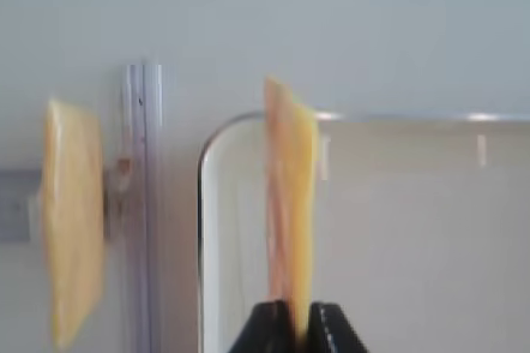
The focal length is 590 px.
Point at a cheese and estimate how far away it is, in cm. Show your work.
Location: (72, 167)
Edges: (70, 105), (75, 337)
Apparent size = sqrt((75 - 70)^2 + (337 - 105)^2) = 232 px
Real size ≈ 8.1 cm
Distance = focal length * real size / apparent size = 590 * 8.1 / 232 = 20.6 cm
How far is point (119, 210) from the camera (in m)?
0.28
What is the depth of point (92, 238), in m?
0.24
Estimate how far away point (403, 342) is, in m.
0.32
